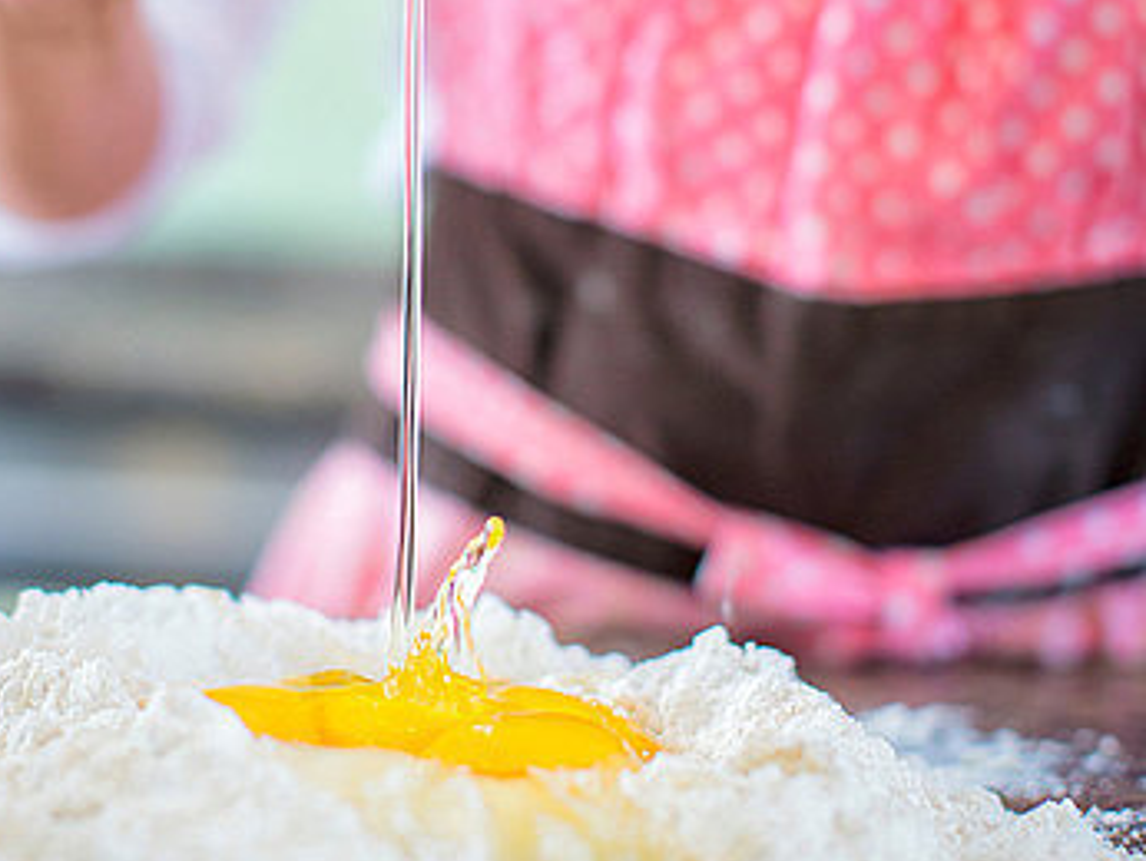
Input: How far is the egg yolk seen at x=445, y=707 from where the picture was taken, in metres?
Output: Somewhere near 0.524 metres.
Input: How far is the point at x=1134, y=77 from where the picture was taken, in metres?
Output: Somewhere near 0.721 metres.
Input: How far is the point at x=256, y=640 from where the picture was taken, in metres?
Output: Somewhere near 0.577 metres.
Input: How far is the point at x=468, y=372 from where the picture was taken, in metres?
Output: Somewhere near 0.748 metres.
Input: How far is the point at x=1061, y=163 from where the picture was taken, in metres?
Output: Somewhere near 0.723 metres.
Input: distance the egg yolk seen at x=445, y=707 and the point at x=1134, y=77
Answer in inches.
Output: Around 11.3 inches.
